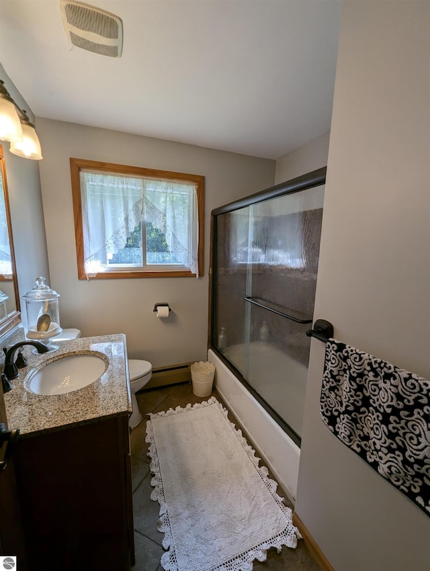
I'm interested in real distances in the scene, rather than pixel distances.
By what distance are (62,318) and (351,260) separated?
7.07 ft

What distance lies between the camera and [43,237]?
1.75m

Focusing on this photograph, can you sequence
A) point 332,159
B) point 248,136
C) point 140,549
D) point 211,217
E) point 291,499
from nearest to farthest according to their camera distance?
1. point 332,159
2. point 140,549
3. point 291,499
4. point 248,136
5. point 211,217

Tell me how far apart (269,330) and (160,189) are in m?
1.56

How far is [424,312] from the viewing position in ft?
2.14

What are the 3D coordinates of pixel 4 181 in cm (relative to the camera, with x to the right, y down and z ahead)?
(-113, -56, 120)

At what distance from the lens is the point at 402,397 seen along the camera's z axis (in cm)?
65

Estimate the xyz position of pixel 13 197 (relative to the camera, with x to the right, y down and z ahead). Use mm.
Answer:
(-1178, -513, 1317)

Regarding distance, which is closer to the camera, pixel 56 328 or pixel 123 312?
pixel 56 328

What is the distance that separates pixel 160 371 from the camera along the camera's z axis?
2328 millimetres

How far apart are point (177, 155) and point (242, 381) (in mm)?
2102

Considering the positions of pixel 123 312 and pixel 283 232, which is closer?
pixel 283 232

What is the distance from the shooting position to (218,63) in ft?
3.90

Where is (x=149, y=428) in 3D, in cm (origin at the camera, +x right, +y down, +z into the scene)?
(-53, 115, 181)

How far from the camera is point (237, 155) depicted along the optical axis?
2289mm

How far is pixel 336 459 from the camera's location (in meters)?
0.94

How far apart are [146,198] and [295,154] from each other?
58.6 inches

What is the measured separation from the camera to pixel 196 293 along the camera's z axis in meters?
2.35

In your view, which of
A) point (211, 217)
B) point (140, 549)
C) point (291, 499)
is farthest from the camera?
point (211, 217)

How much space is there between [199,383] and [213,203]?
5.88 ft

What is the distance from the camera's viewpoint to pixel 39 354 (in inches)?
48.2

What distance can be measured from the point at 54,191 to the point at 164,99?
1.09 meters

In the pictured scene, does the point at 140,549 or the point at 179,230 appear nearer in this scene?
the point at 140,549
